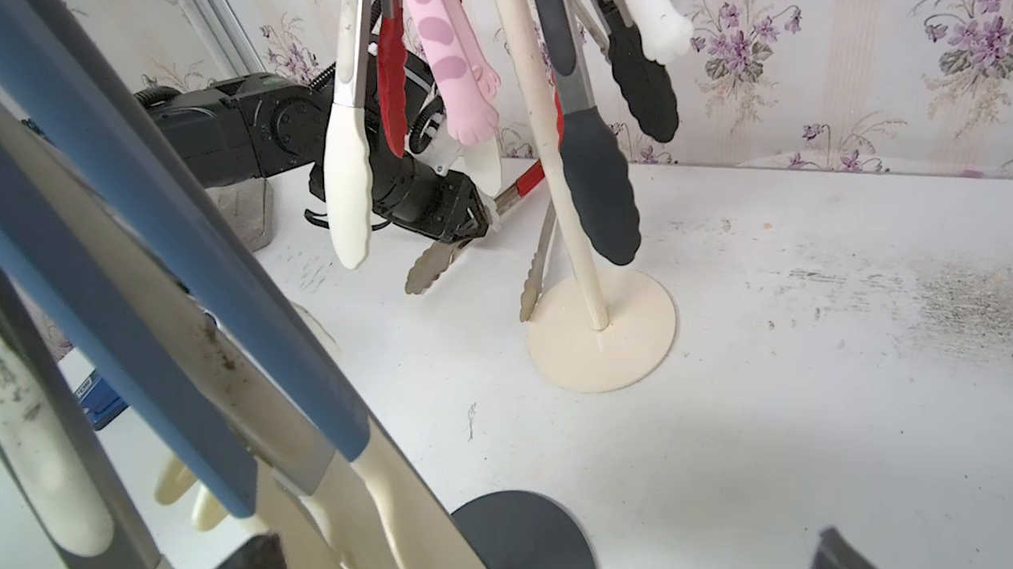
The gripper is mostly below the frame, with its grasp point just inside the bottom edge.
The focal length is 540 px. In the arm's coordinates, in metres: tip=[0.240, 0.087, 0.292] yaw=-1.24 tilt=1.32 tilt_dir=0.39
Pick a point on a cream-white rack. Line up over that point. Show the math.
Cream-white rack: at (605, 332)
Going straight down, the gripper lands: below the image
Gap right in the image ≈ -0.004 m
Gap up in the image ≈ 0.295 m
Image right, in the arm's axes = (cos(yaw), sin(yaw)) = (cos(-1.24), sin(-1.24)) = (0.325, -0.946)
Image up, in the arm's axes = (-sin(yaw), cos(yaw)) = (0.946, 0.325)
Move = gap right × image right + gap up × image up = -0.004 × (0.325, -0.946) + 0.295 × (0.946, 0.325) = (0.278, 0.100) m
New position = tip + move = (0.240, 0.087) + (0.278, 0.100) = (0.518, 0.187) m
Distance to move = √(0.278² + 0.100²) = 0.295 m
Lined up to begin with (within 0.02 m)? 0.295 ≥ 0.02, so no
